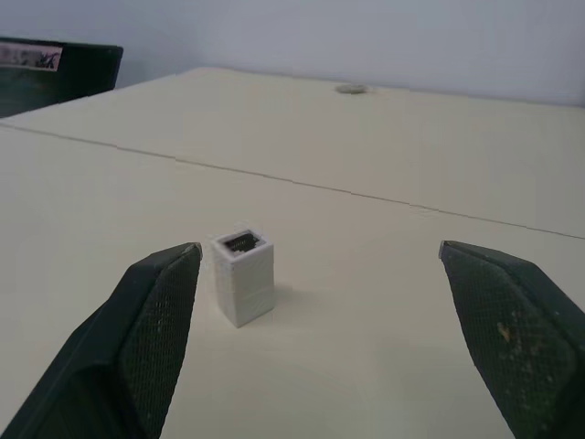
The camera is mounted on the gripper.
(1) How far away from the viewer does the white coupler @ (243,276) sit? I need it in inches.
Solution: 5.9 in
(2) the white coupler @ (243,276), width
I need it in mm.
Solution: 25 mm
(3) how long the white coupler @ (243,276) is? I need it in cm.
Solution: 4.0 cm
